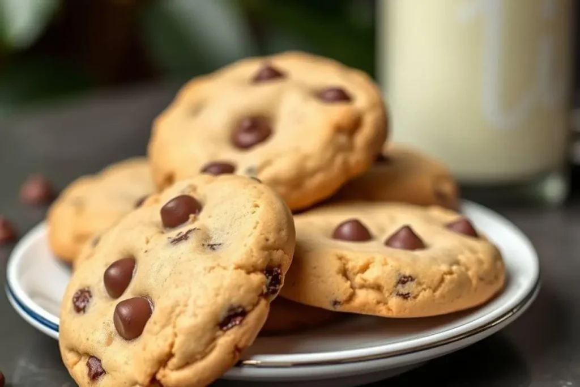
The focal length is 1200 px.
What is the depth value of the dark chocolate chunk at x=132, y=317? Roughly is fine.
11 inches

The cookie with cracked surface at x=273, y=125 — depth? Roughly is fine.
14 inches

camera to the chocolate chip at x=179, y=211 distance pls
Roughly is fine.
12 inches

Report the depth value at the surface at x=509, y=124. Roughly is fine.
17 inches

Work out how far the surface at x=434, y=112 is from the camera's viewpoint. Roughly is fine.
17 inches

